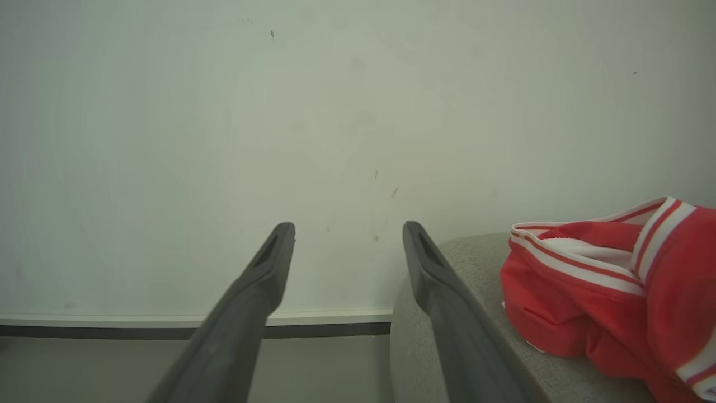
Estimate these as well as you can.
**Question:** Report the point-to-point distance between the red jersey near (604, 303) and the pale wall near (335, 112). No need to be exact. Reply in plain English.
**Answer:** roughly 38 cm

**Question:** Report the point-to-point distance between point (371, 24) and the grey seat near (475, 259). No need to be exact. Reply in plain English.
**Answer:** roughly 34 cm

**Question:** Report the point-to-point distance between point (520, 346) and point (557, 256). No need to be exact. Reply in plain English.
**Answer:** roughly 8 cm

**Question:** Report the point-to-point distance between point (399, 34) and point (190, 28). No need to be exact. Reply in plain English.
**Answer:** roughly 29 cm

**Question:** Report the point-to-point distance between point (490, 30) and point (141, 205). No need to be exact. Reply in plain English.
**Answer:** roughly 62 cm

